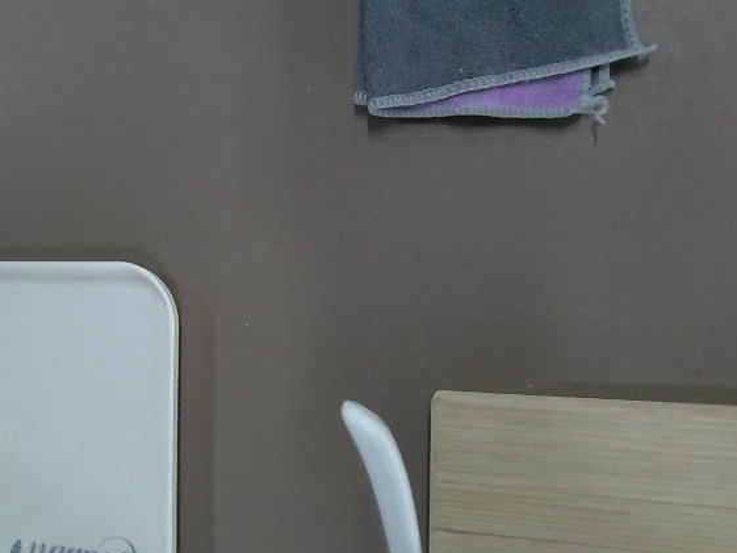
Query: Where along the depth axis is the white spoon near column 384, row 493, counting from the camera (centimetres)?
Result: The depth is 18.6 centimetres.
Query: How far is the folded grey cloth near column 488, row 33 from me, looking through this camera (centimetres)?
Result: Close to 29.6 centimetres.
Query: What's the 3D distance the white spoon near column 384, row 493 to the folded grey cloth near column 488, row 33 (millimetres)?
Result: About 221 millimetres, straight-line.
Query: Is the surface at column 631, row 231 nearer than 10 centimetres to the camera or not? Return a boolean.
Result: False
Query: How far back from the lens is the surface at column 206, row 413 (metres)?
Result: Looks like 0.335 metres.
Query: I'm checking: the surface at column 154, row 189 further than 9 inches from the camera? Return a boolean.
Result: True
